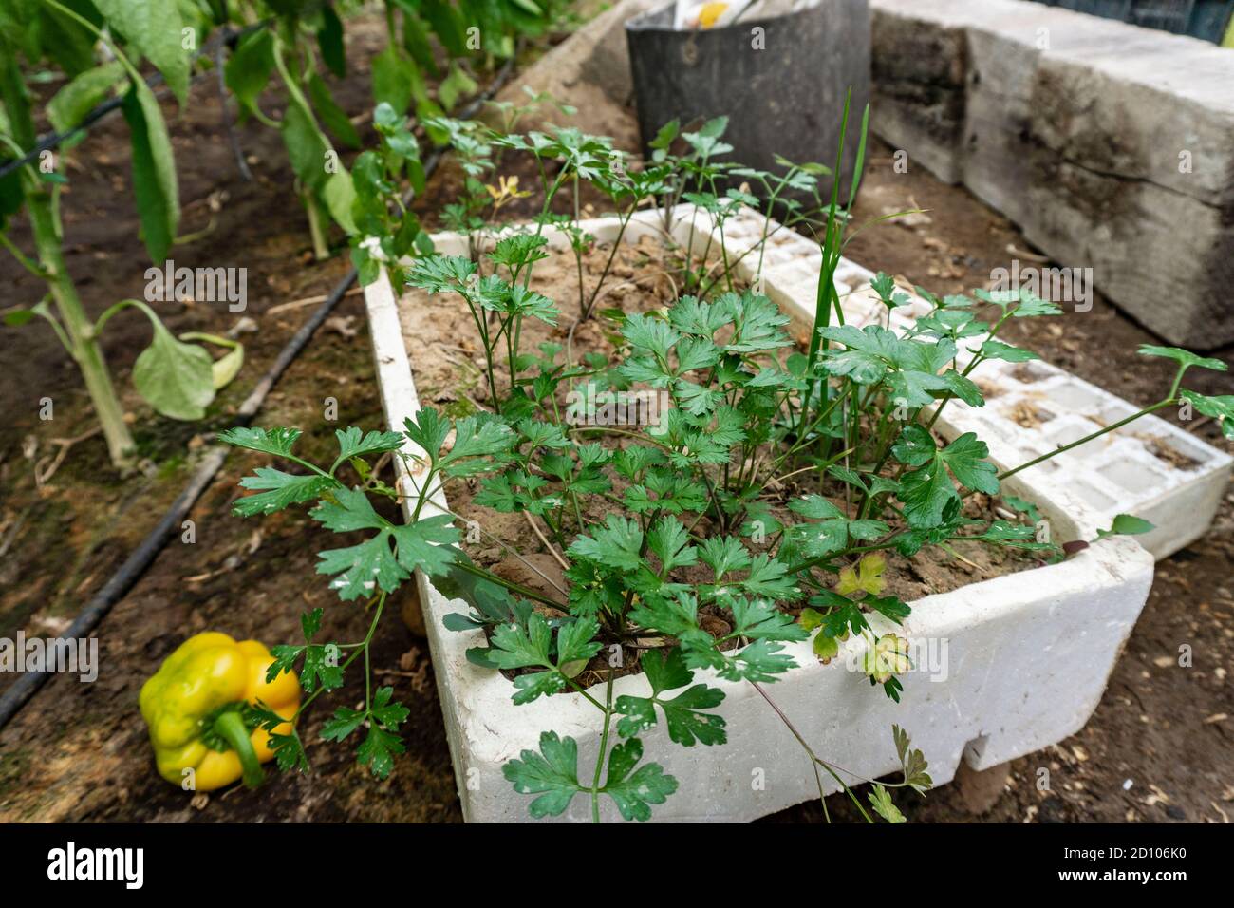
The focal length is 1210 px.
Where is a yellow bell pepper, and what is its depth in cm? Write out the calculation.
Location: (215, 710)
Edge pixels: (179, 784), (250, 640)
Apparent size = sqrt((250 - 179)**2 + (784 - 640)**2) = 161 px
Real size ~ 9.5 cm
Depth = focal length * real size / apparent size = 1210 * 9.5 / 161 = 71.4 cm
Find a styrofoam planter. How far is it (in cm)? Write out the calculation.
Location: (945, 707)
Edge pixels: (427, 627), (1106, 670)
Apparent size = sqrt((1106 - 427)**2 + (670 - 627)**2) = 680 px
Real size ~ 34.4 cm
Depth = focal length * real size / apparent size = 1210 * 34.4 / 680 = 61.2 cm
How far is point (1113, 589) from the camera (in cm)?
61.6
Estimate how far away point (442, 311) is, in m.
0.882
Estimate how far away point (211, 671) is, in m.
0.724
